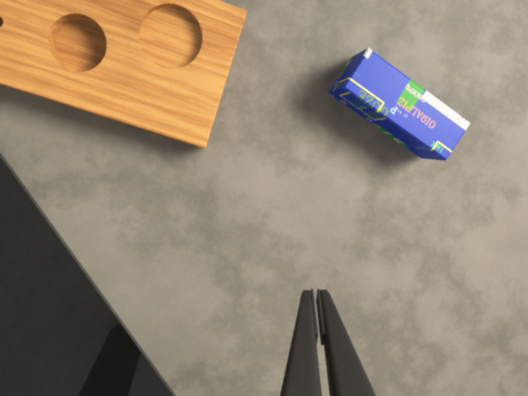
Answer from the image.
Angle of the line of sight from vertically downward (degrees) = 10°
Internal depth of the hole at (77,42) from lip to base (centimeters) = 1.0 cm
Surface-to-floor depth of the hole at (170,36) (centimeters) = 0.5 cm
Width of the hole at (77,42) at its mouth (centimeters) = 2.4 cm
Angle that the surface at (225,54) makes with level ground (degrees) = 0°
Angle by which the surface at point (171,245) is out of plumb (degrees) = 90°
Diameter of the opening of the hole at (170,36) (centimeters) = 2.7 cm
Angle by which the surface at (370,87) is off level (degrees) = 0°
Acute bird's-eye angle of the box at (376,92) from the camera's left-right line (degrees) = 33°
